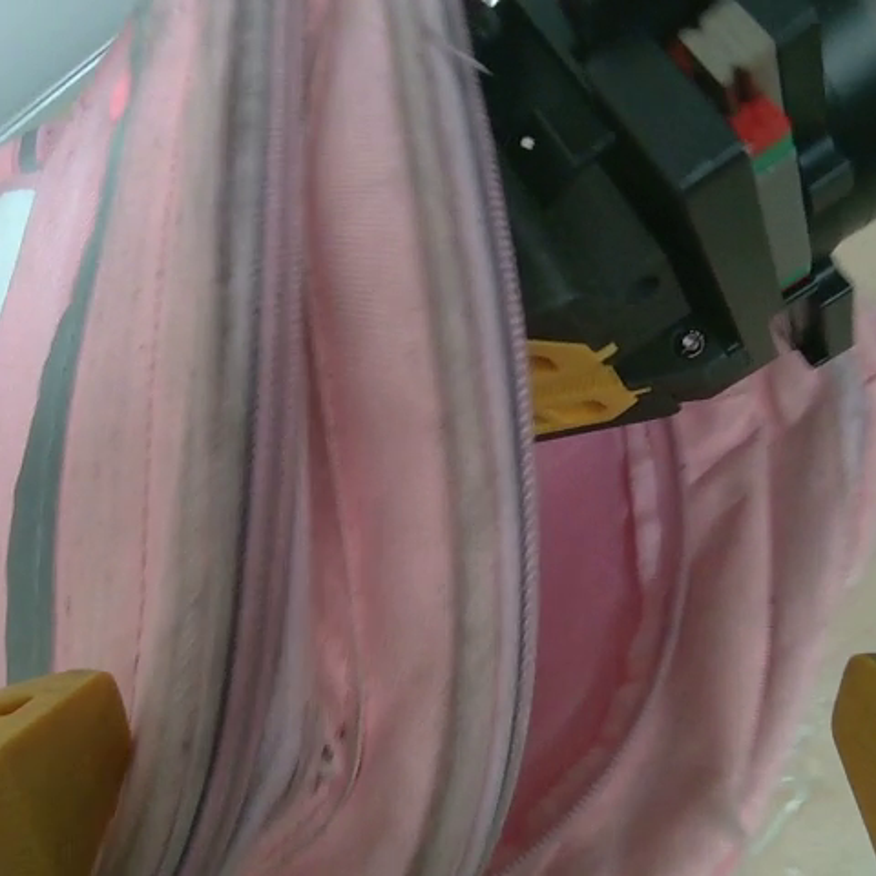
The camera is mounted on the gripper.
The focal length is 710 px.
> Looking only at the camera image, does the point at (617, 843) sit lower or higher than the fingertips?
lower
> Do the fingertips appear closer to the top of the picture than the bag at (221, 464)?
no
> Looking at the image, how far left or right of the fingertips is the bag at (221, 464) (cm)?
3.3 to the left
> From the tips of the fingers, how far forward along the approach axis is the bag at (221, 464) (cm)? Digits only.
1.2
